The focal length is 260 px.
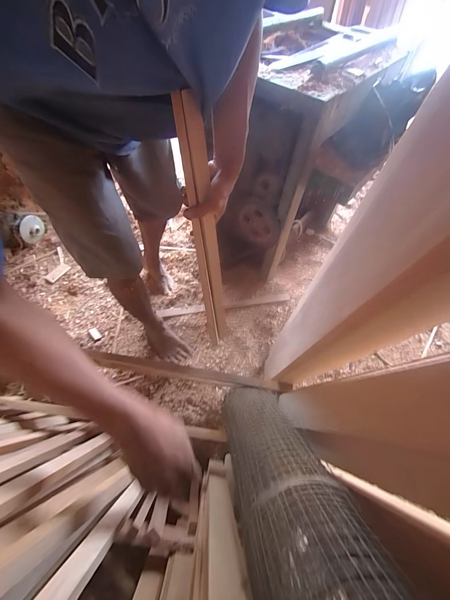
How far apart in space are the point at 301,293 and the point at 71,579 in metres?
1.043

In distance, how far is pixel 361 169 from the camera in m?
0.771

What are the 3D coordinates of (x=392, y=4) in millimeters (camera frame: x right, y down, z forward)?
(928, -1640, 1459)

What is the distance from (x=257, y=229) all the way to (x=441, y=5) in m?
1.659

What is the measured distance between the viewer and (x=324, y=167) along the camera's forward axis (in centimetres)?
74.1

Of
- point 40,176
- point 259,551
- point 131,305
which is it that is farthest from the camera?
point 131,305

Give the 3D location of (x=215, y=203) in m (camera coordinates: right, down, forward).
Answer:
(-0.018, -0.173, 0.470)

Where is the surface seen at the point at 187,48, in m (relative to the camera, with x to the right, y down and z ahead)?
(-0.041, -0.278, 0.290)

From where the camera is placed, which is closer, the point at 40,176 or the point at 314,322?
the point at 314,322

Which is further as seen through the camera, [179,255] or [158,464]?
[179,255]

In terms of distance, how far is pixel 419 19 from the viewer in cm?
140.6

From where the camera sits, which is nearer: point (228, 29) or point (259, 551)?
point (259, 551)

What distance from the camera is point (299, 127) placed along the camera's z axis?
2.074ft

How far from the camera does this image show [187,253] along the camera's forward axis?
119.1cm

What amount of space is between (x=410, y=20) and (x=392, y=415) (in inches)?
85.38

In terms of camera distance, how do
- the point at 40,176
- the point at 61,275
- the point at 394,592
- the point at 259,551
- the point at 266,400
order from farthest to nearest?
the point at 61,275 → the point at 266,400 → the point at 40,176 → the point at 259,551 → the point at 394,592

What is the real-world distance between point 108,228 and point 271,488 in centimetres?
49.6

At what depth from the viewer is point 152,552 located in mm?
538

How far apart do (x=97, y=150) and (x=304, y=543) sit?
58.3 cm

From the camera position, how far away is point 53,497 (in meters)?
0.342

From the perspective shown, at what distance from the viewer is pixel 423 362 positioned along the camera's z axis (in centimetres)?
20.3

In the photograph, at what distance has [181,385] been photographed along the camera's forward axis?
0.818m

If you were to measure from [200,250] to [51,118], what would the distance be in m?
0.301
